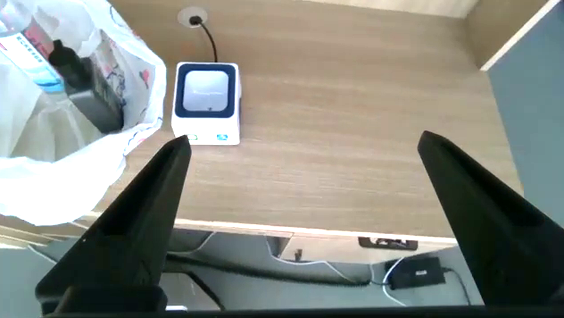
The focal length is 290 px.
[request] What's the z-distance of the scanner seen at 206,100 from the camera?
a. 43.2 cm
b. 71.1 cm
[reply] a
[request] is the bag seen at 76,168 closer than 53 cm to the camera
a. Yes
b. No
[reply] a
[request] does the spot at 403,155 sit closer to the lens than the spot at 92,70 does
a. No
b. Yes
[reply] a
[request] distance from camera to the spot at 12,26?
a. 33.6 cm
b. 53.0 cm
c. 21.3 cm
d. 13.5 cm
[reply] a
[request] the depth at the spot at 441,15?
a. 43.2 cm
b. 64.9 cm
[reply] b
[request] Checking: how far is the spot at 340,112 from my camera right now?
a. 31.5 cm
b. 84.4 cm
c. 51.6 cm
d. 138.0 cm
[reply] c
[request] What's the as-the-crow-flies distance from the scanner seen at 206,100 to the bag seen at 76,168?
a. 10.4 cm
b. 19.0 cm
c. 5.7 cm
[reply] b
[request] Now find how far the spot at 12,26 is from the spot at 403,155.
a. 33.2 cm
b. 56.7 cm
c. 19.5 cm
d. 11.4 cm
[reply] b
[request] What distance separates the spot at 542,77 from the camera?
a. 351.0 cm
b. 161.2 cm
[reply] b
